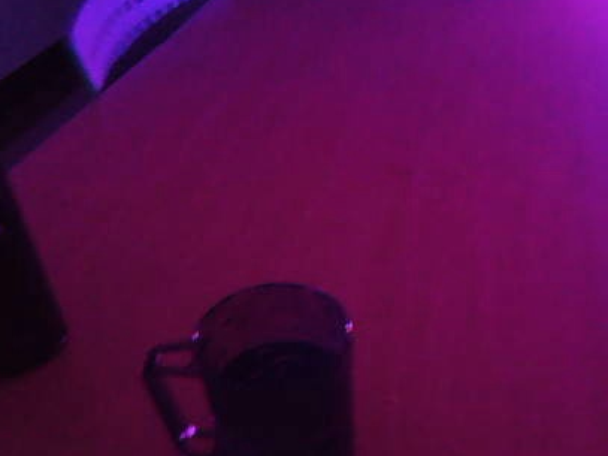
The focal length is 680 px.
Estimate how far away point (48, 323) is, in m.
0.467
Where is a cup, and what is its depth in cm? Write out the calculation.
Pixel: (271, 347)
Endpoints: (153, 398), (352, 395)
Span in the image = √((352 - 153)² + (398 - 395)²) = 199 px
Physical span ≈ 10.5 cm
Depth = focal length × physical span / span in the image = 680 × 10.5 / 199 = 35.9 cm
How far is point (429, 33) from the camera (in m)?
0.912
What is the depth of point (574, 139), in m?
0.660
